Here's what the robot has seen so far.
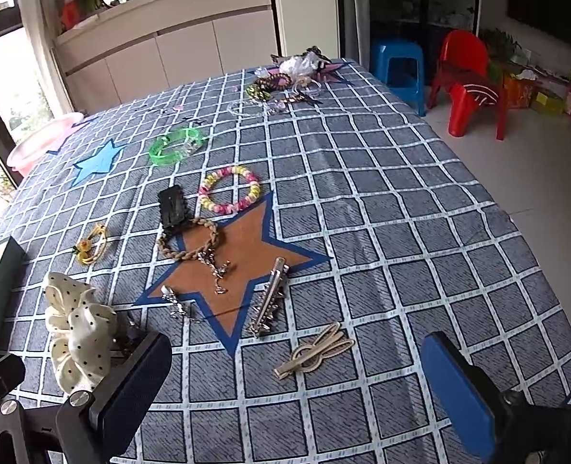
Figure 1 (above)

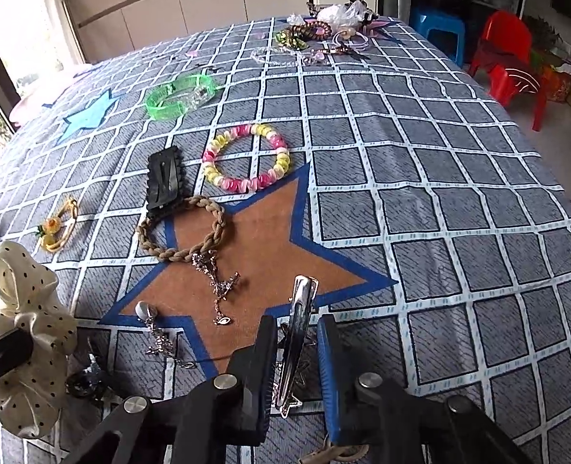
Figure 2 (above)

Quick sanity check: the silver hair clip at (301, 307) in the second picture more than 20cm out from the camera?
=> No.
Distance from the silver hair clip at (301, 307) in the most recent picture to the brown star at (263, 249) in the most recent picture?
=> 5.7cm.
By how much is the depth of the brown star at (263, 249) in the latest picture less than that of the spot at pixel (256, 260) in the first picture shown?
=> 7.4cm.
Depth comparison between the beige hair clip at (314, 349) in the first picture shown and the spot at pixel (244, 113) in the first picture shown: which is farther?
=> The spot at pixel (244, 113) in the first picture shown.
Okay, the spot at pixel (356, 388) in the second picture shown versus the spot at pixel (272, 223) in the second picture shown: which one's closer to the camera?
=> The spot at pixel (356, 388) in the second picture shown.
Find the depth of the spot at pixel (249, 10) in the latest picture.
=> 106.6cm.
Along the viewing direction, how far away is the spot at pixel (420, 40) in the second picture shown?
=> 37.3cm.
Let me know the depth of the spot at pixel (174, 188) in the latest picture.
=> 19.2cm.
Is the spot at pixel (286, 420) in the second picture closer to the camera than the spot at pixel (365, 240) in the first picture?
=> Yes.
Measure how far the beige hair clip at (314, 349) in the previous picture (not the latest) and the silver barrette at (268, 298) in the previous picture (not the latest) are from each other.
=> 5.0cm.
